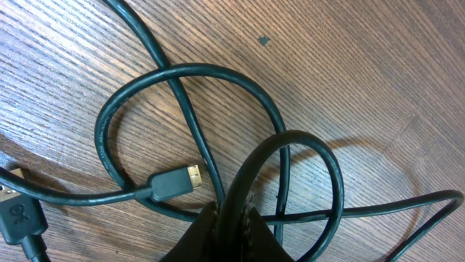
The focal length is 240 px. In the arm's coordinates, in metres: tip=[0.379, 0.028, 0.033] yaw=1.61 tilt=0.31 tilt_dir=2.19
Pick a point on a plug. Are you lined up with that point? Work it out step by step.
Plug: at (171, 183)
Where the gripper would land: (212, 170)
Gap right in the image: about -0.022 m
Gap up in the image: about -0.003 m
Image right, in the arm's axes = (cos(yaw), sin(yaw)) = (cos(1.61), sin(1.61)) = (-0.039, 0.999)
Image up, in the arm's axes = (-sin(yaw), cos(yaw)) = (-0.999, -0.039)
Move = gap right * image right + gap up * image up = -0.022 * (-0.039, 0.999) + (-0.003) * (-0.999, -0.039) = (0.004, -0.022) m
New position = tip + move = (0.379, 0.028) + (0.004, -0.022) = (0.383, 0.006) m
Length of the move = sqrt(0.004^2 + (-0.022)^2) = 0.022 m
Lined up (within 0.02 m)? 0.022 >= 0.02, so no
